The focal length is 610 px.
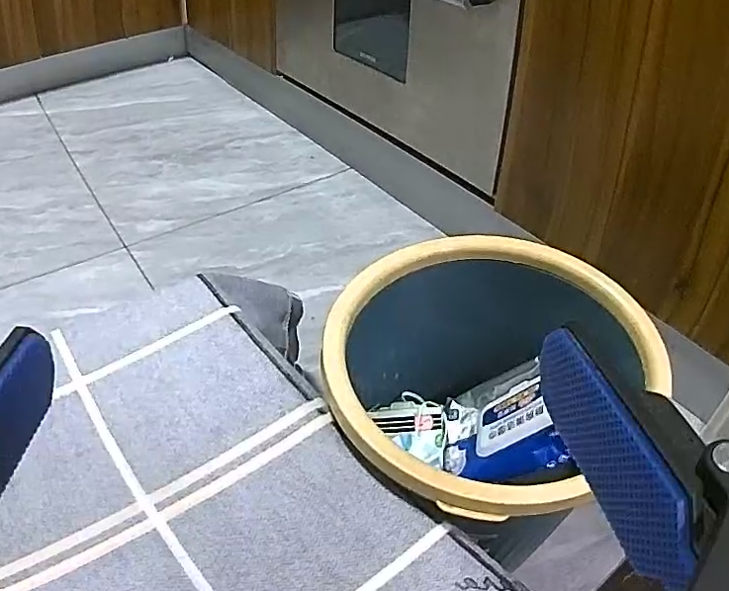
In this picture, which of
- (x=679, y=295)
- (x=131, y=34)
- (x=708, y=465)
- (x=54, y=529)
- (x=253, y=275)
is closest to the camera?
(x=708, y=465)

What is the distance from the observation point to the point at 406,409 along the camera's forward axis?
1.846 feet

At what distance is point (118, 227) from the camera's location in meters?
0.943

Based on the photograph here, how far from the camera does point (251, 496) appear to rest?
0.368m

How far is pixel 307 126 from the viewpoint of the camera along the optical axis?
1.198 metres

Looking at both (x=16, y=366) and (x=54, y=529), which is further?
(x=54, y=529)

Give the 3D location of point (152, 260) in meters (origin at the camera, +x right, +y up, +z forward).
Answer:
(-0.322, 0.048, 0.893)

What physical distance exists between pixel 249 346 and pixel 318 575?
0.628 ft

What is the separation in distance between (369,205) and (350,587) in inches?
30.90

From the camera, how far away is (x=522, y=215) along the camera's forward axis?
0.821m

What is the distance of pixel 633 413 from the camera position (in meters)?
0.090

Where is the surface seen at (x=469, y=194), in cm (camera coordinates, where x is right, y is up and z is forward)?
(15.8, 14.8, 89.6)

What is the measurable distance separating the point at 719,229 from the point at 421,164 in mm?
502

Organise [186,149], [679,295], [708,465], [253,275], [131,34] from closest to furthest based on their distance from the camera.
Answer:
[708,465] → [679,295] → [253,275] → [186,149] → [131,34]

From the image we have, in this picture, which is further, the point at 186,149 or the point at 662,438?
the point at 186,149

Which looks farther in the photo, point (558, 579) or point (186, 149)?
point (186, 149)

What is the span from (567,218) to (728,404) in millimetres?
330

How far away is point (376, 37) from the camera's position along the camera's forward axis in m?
0.902

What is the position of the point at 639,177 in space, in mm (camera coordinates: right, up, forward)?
(320, 121, 644)

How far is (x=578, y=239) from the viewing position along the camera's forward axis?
0.756 m

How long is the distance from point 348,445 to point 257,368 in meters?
0.094

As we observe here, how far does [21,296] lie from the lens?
80.0 cm
